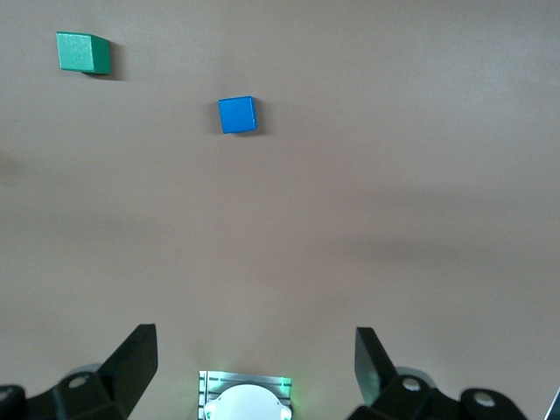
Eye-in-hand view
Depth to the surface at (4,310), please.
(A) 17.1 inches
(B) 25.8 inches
B
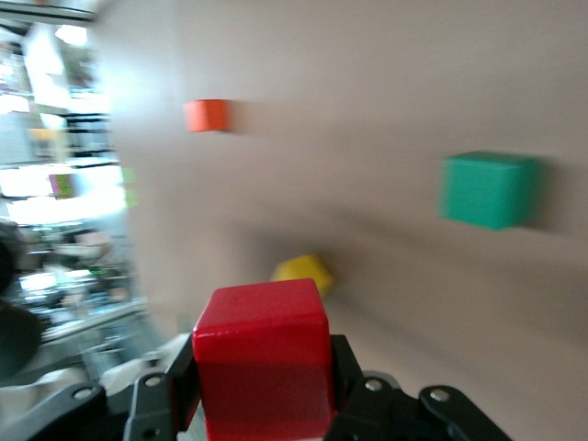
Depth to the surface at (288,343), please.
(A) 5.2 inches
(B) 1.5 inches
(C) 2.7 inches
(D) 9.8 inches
A
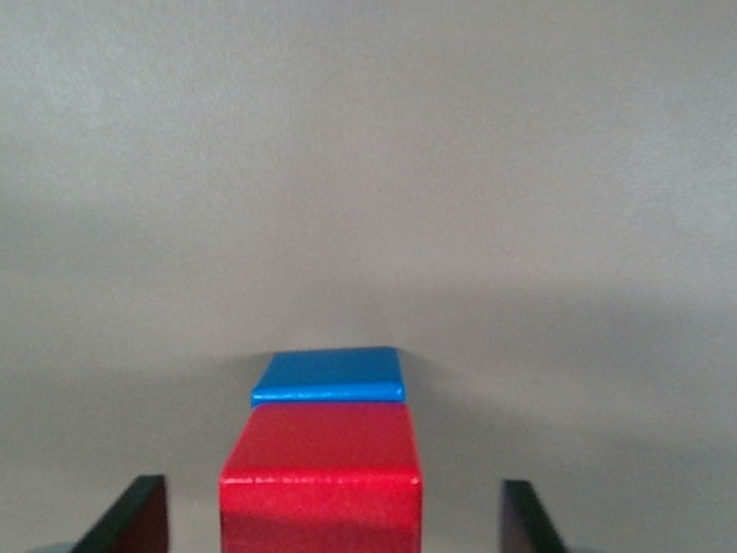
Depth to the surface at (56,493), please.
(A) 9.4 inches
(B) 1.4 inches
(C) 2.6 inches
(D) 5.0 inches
A
